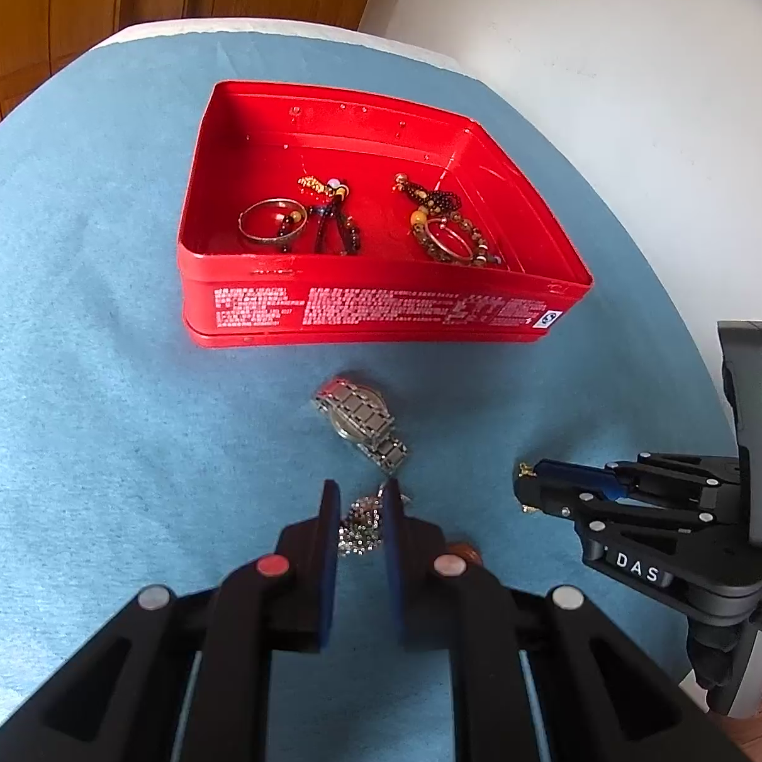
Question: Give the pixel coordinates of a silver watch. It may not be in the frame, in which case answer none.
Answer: <362, 418>

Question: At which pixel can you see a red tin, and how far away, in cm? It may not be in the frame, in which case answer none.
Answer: <378, 314>, 19.7 cm

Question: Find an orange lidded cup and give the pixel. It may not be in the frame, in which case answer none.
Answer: none

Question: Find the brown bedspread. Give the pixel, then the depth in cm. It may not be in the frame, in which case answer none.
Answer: none

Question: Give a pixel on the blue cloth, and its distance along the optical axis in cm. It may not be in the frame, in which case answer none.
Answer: <44, 396>, 15.1 cm

